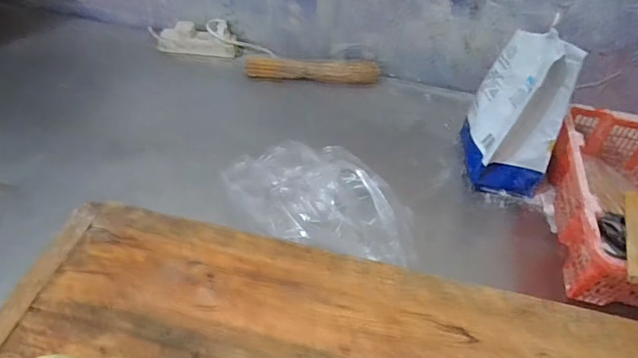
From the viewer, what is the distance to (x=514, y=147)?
2.572ft

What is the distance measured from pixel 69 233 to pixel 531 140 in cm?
72.7

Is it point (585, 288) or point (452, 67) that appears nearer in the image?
point (585, 288)

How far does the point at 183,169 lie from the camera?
0.788 m

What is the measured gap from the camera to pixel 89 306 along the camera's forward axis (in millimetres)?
533

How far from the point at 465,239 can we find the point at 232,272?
0.424 meters

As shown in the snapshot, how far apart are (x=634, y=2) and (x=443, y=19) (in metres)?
0.350

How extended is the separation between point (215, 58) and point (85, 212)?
0.543 m

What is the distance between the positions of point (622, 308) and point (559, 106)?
318 mm

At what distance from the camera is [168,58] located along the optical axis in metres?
1.037

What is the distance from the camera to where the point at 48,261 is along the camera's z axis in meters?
0.576

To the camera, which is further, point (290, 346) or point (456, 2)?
point (456, 2)

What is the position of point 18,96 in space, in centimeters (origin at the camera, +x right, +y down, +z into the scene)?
(-58.2, -16.0, 88.0)

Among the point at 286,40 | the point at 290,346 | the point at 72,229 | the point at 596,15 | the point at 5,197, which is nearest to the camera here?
the point at 290,346

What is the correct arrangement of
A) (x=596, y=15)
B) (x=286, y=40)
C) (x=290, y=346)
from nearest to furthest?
(x=290, y=346) → (x=596, y=15) → (x=286, y=40)

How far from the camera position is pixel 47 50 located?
3.278 ft

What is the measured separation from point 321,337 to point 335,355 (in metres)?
0.027

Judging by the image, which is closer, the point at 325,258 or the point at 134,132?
the point at 325,258

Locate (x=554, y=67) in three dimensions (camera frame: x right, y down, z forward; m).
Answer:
(0.366, -0.173, 0.706)

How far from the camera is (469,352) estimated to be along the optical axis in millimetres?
546

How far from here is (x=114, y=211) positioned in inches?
24.77

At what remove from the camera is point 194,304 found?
55.4cm

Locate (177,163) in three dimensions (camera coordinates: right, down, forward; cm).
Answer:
(-24.7, -2.8, 79.6)
